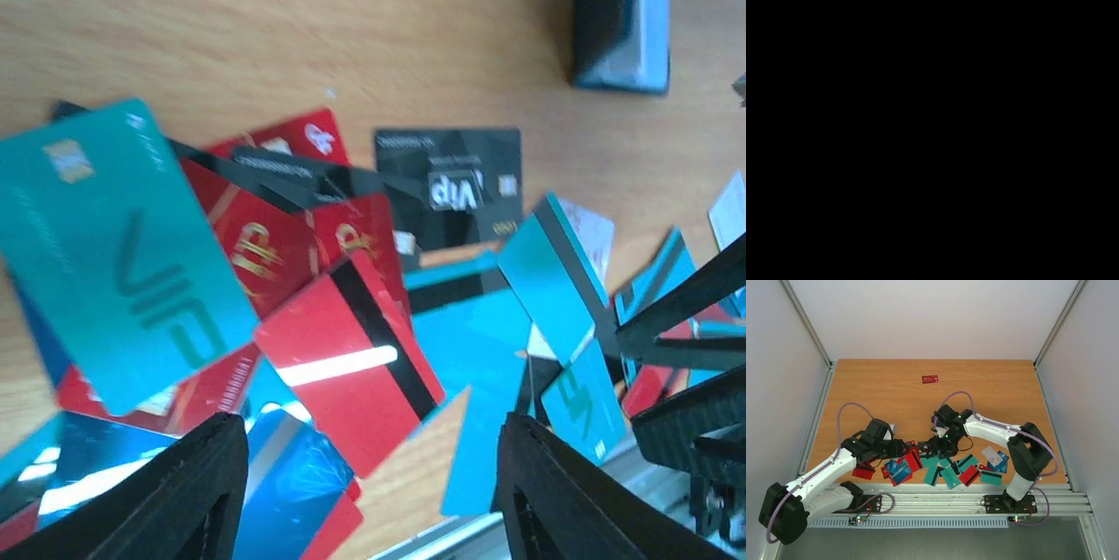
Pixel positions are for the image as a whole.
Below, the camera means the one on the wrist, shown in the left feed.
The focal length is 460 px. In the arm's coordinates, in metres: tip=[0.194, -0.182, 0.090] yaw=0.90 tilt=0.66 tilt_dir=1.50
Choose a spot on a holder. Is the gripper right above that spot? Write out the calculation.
Holder: pixel (621, 44)
Where the gripper would land: (254, 351)
Offset right in the picture ~ 0.175 m
Offset up in the picture ~ 0.135 m
Picture right, in the arm's axes = (cos(yaw), sin(yaw)) = (cos(0.90), sin(0.90)) = (0.622, 0.783)
Picture up, in the arm's axes = (-sin(yaw), cos(yaw)) = (-0.783, 0.622)
Move = offset right * picture right + offset up * picture up = 0.175 * (0.622, 0.783) + 0.135 * (-0.783, 0.622) = (0.003, 0.221) m
Target = tip + move = (0.194, -0.182) + (0.003, 0.221) = (0.197, 0.039) m
Distance to move = sqrt(0.003**2 + 0.221**2) = 0.221 m
Lined up (within 0.02 m)? 0.221 >= 0.02, so no
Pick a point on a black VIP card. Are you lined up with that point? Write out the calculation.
Black VIP card: pixel (449, 187)
Where the gripper would land: (254, 351)
Offset right in the picture ~ 0.091 m
Offset up in the picture ~ 0.063 m
Picture right, in the arm's axes = (cos(yaw), sin(yaw)) = (cos(0.90), sin(0.90)) = (0.622, 0.783)
Picture up, in the arm's axes = (-sin(yaw), cos(yaw)) = (-0.783, 0.622)
Move = offset right * picture right + offset up * picture up = 0.091 * (0.622, 0.783) + 0.063 * (-0.783, 0.622) = (0.007, 0.110) m
Target = tip + move = (0.194, -0.182) + (0.007, 0.110) = (0.201, -0.072) m
Distance to move = sqrt(0.007**2 + 0.110**2) = 0.110 m
Lined up (within 0.02 m)? 0.110 >= 0.02, so no
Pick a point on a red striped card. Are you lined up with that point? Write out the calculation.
Red striped card: pixel (345, 361)
Where the gripper would land: (254, 351)
Offset right in the picture ~ 0.036 m
Offset up in the picture ~ -0.008 m
Picture right, in the arm's axes = (cos(yaw), sin(yaw)) = (cos(0.90), sin(0.90)) = (0.622, 0.783)
Picture up, in the arm's axes = (-sin(yaw), cos(yaw)) = (-0.783, 0.622)
Move = offset right * picture right + offset up * picture up = 0.036 * (0.622, 0.783) + (-0.008) * (-0.783, 0.622) = (0.029, 0.023) m
Target = tip + move = (0.194, -0.182) + (0.029, 0.023) = (0.223, -0.159) m
Distance to move = sqrt(0.029**2 + 0.023**2) = 0.037 m
Lined up (within 0.02 m)? 0.037 >= 0.02, so no
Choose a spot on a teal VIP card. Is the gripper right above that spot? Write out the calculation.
Teal VIP card: pixel (122, 256)
Where the gripper would land: (254, 351)
Offset right in the picture ~ -0.039 m
Offset up in the picture ~ 0.035 m
Picture right, in the arm's axes = (cos(yaw), sin(yaw)) = (cos(0.90), sin(0.90)) = (0.622, 0.783)
Picture up, in the arm's axes = (-sin(yaw), cos(yaw)) = (-0.783, 0.622)
Move = offset right * picture right + offset up * picture up = -0.039 * (0.622, 0.783) + 0.035 * (-0.783, 0.622) = (-0.052, -0.009) m
Target = tip + move = (0.194, -0.182) + (-0.052, -0.009) = (0.142, -0.191) m
Distance to move = sqrt((-0.052)**2 + (-0.009)**2) = 0.053 m
Lined up (within 0.02 m)? 0.053 >= 0.02, so no
